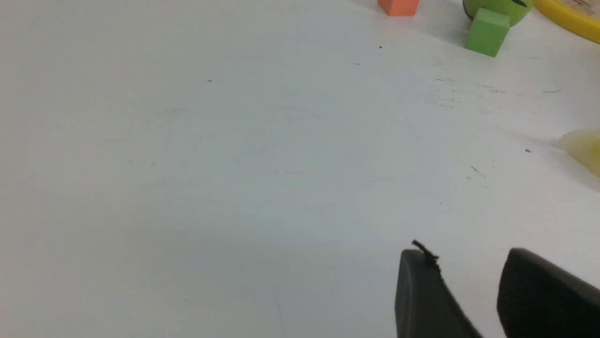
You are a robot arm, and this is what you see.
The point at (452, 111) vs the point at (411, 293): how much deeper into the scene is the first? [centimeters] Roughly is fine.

approx. 28 centimeters

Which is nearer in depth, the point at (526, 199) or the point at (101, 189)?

the point at (101, 189)

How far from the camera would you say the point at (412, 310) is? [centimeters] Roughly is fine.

approx. 9 centimeters

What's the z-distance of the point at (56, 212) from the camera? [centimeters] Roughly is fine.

approx. 25 centimeters

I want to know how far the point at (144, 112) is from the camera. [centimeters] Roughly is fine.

approx. 32 centimeters

